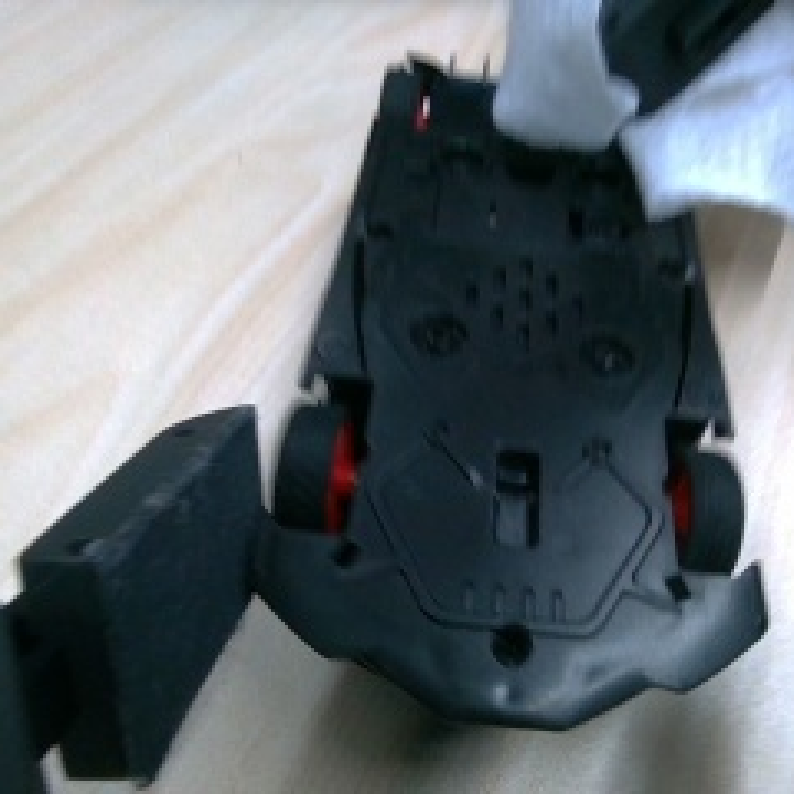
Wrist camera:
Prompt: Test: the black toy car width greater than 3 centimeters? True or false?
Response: True

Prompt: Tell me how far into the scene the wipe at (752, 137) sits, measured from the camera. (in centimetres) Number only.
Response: 13.3

